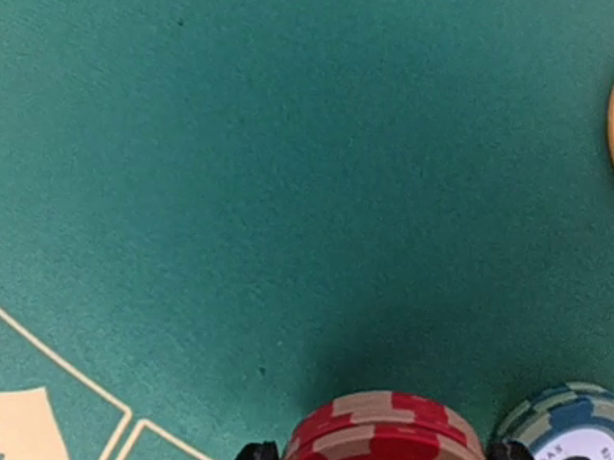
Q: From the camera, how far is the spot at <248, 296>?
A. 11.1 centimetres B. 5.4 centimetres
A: A. 11.1 centimetres
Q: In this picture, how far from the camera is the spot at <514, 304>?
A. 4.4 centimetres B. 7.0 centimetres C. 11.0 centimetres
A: C. 11.0 centimetres
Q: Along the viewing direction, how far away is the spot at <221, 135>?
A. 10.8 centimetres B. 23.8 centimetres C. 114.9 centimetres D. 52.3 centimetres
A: A. 10.8 centimetres
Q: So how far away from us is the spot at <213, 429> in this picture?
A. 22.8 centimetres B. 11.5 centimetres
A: B. 11.5 centimetres
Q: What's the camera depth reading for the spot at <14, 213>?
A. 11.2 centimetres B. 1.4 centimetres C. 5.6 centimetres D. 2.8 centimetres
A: A. 11.2 centimetres
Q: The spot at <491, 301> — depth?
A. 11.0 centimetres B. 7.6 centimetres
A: A. 11.0 centimetres
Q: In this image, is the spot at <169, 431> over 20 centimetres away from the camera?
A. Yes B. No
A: B. No
